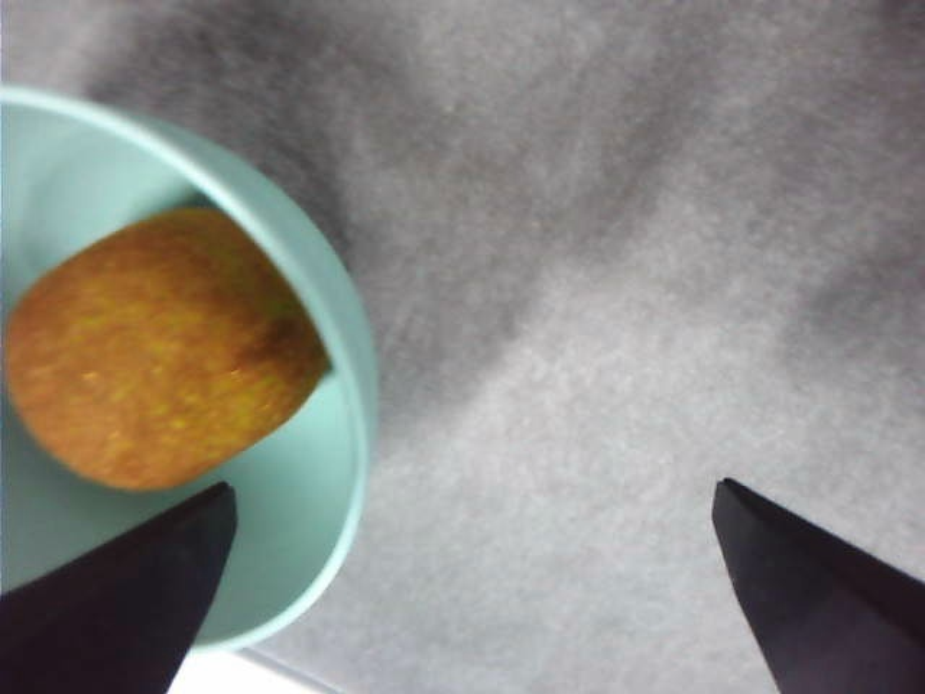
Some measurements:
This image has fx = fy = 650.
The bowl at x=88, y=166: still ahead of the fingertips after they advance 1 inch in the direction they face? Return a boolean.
True

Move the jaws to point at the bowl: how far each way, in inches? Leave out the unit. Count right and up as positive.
-3, +2

